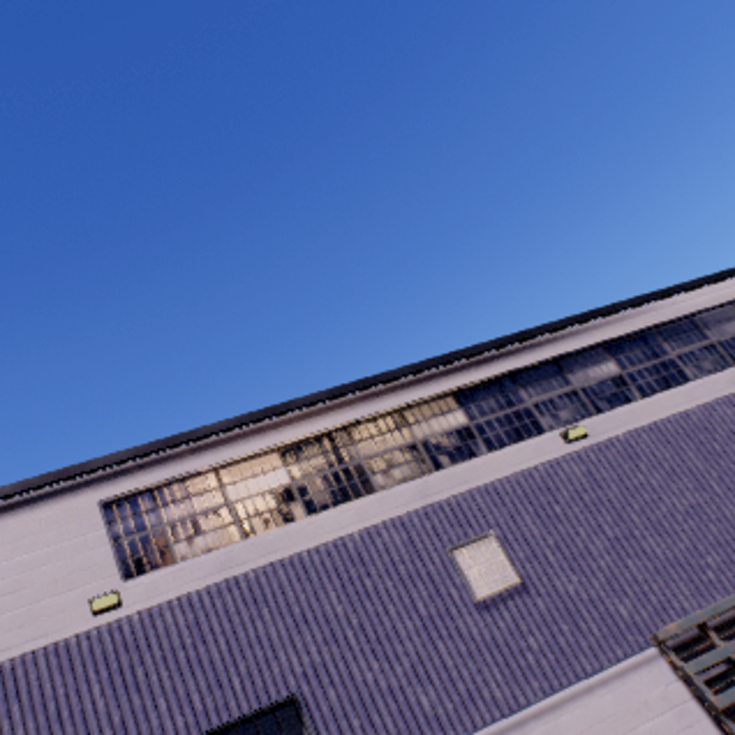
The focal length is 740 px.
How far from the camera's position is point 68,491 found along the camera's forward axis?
12.1 m

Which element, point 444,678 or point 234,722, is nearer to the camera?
point 234,722

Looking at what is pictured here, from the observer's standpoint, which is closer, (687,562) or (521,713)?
(521,713)

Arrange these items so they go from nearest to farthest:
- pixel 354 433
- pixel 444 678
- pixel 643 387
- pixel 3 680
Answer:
pixel 3 680 → pixel 444 678 → pixel 354 433 → pixel 643 387

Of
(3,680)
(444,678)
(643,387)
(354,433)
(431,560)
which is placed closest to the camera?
(3,680)

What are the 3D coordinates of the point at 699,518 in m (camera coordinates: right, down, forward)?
(6.00, 2.86, 15.26)

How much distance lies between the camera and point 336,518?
43.4ft

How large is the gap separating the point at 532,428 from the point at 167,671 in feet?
27.6

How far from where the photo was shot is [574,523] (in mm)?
14481

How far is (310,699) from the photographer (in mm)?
11541

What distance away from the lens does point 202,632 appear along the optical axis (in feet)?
38.0

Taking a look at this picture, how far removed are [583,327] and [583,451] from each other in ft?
10.3

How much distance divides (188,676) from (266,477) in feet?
12.0

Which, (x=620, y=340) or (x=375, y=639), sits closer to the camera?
(x=375, y=639)

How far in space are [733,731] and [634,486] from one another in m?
4.25

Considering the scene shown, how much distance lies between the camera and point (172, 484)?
1288cm

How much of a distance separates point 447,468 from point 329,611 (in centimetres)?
365

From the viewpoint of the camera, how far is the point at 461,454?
48.6 ft

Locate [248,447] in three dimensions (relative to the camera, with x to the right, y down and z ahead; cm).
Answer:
(-229, 151, 1351)

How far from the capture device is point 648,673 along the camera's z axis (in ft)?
43.7

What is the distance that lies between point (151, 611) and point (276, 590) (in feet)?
6.77

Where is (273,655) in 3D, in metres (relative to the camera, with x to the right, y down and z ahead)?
(-1.57, 4.57, 11.72)

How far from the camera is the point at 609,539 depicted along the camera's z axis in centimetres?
1449
